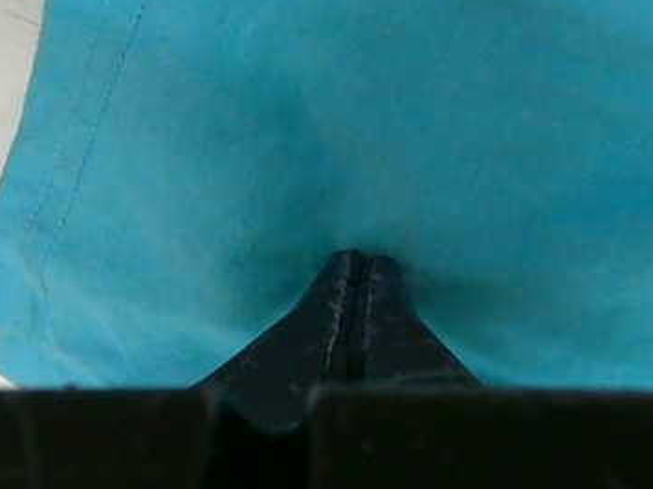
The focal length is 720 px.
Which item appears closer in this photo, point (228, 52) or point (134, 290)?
point (228, 52)

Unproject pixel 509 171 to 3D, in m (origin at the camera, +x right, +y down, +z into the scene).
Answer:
(0.033, -0.013, 0.128)

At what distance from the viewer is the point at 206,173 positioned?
15.2 cm

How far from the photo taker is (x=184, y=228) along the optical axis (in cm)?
16.1

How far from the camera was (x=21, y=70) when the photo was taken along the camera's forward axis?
0.528ft

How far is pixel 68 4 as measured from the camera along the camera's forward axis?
5.81 inches

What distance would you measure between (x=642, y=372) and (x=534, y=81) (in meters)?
0.061

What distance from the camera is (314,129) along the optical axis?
5.47 inches

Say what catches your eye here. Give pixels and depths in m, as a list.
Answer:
- teal cloth [516,57]: 0.119 m

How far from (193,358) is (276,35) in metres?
0.083

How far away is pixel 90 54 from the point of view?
152 millimetres

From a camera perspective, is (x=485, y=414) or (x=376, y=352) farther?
(x=376, y=352)

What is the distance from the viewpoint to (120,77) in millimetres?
151

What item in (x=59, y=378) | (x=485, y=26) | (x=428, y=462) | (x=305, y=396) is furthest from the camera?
(x=59, y=378)

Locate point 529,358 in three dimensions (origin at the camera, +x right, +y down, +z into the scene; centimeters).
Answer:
(4.1, 2.3, 14.5)

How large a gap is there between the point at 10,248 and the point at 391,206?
10.3 cm

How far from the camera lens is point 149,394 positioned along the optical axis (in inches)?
1.44
